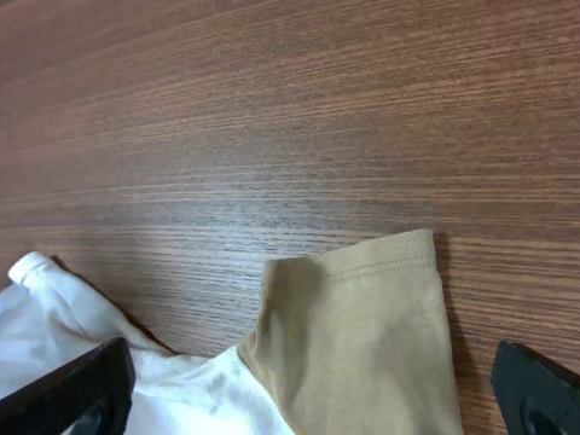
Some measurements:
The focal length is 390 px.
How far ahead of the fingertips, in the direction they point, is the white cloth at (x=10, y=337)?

11.0 centimetres.

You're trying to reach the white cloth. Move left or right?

Left.

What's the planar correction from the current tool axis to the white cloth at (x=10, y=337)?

Left 18.9 centimetres; down 9.3 centimetres.

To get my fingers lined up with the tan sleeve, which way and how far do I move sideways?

Right 0.9 centimetres.

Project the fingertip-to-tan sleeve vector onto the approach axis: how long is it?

4.7 centimetres.

